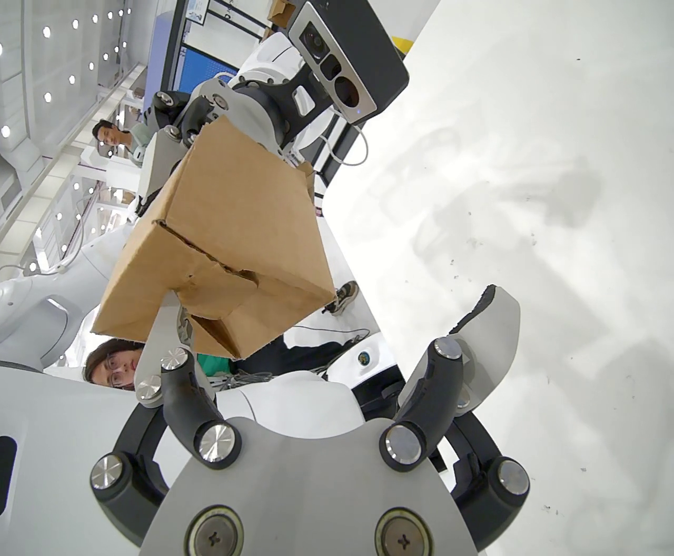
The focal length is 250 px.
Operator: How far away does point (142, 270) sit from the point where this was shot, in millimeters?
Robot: I'd estimate 104 mm.
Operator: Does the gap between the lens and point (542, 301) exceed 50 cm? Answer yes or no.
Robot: No.
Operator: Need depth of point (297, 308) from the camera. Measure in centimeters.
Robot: Looks like 12.9 cm.
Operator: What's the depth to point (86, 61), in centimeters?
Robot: Approximately 387.1 cm.
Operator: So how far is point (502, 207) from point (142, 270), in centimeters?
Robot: Roughly 35.6 cm in a straight line.
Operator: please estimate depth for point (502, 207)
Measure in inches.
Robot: The camera is 11.3 in from point (502, 207).
